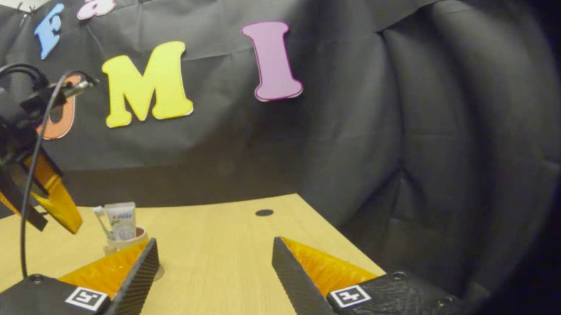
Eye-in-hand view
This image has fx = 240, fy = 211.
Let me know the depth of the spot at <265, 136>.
Maybe 78.1 cm.
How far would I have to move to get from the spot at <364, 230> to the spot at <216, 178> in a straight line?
Best guess: 63.0 cm.
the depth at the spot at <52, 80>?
I'd estimate 65.8 cm.
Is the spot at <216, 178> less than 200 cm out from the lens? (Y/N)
Y
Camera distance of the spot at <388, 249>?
84.7 cm from the camera.
